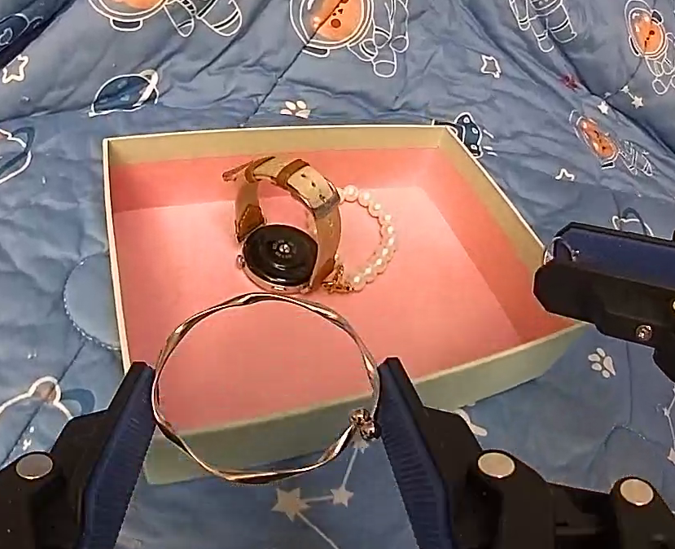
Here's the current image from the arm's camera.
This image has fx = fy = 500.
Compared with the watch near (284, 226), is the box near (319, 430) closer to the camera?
Yes
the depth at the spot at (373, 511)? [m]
0.180 m
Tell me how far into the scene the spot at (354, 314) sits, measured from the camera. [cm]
24.2 cm
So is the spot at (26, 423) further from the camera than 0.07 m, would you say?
Yes
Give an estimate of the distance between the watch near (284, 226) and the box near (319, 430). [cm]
11.9 cm
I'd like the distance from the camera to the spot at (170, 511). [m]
0.159 m
